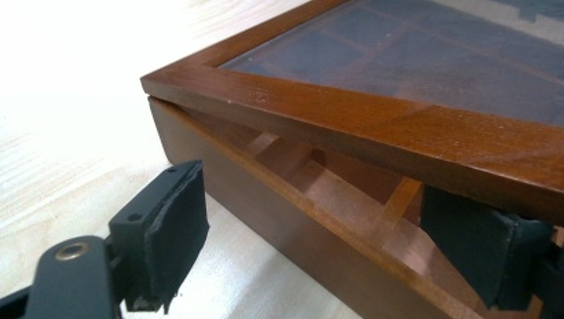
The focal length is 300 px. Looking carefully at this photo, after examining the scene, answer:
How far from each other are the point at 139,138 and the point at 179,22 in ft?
0.565

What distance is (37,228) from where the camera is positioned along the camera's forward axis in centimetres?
15.9

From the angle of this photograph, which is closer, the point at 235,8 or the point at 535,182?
the point at 535,182

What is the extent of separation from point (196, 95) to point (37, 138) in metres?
0.156

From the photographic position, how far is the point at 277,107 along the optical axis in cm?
9.3

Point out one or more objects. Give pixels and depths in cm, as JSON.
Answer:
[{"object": "wall", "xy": [268, 220], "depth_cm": 13.3}, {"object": "lid", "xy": [377, 123], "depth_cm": 7.7}]

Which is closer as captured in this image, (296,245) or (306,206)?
(306,206)

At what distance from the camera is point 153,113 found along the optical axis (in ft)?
0.514

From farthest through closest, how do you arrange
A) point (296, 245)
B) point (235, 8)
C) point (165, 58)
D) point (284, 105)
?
1. point (235, 8)
2. point (165, 58)
3. point (296, 245)
4. point (284, 105)

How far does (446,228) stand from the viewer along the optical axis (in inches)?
2.94

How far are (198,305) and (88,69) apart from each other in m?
0.223

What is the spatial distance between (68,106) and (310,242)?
0.213 m

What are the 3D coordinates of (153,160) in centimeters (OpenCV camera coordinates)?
(-8.4, 0.0, 19.4)

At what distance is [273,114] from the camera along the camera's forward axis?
0.091m

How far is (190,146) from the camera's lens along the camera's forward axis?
0.146 m

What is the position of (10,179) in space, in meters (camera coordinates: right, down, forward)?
(-0.162, 0.012, 0.177)

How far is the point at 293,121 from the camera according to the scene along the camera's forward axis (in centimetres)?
8.7

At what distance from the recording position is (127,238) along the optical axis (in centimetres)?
6.5
